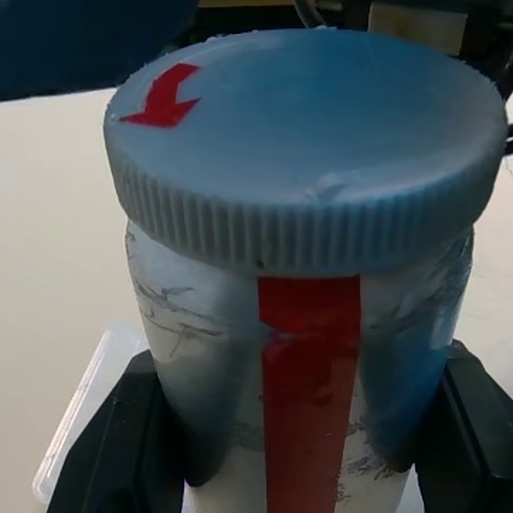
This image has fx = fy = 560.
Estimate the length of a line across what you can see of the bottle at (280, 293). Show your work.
Physical span ~ 4.9 cm
Edges: (127, 251), (450, 340)
Span in pixels = sqrt((450 - 127)**2 + (340 - 251)**2) = 335 px
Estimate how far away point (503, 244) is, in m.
0.37
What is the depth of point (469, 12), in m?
0.12
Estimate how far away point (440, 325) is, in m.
0.08
